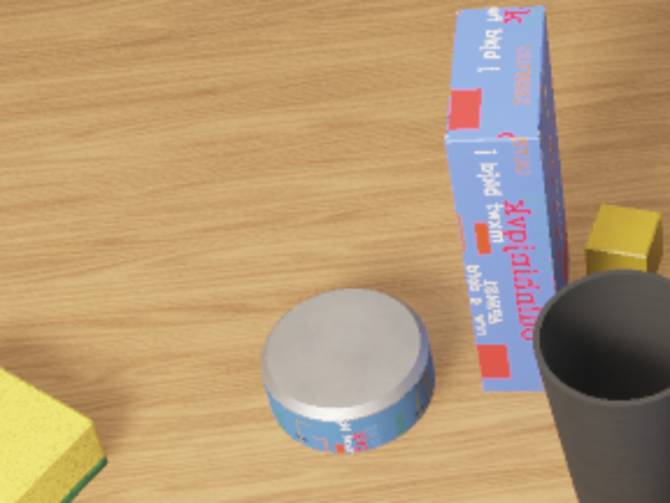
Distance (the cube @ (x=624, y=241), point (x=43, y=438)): 0.307 m.
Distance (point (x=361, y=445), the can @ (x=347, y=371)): 0.037 m.
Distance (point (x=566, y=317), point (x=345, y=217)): 0.228 m.
